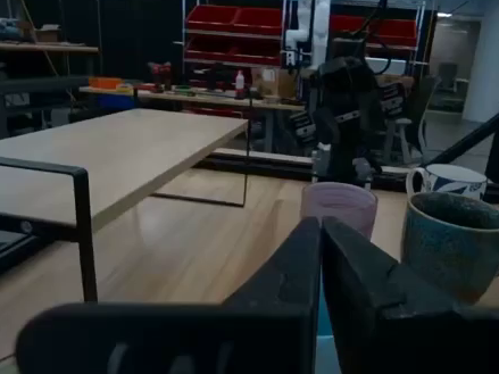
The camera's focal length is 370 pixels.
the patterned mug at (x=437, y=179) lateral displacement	176 millimetres right
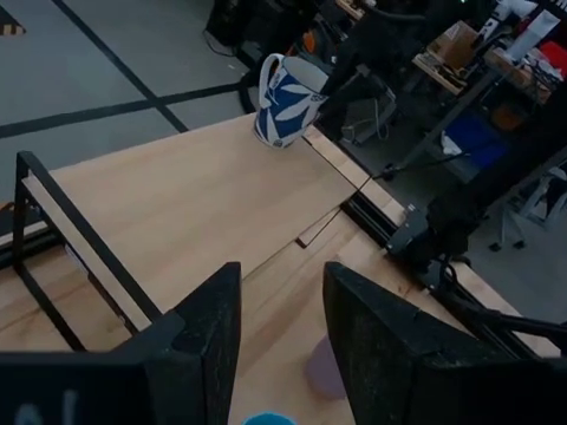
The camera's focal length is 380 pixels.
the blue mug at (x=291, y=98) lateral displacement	39 millimetres right
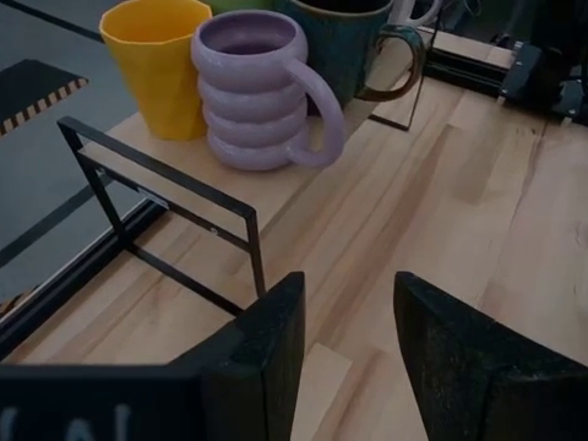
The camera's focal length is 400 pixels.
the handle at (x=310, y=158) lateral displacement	18 millimetres left
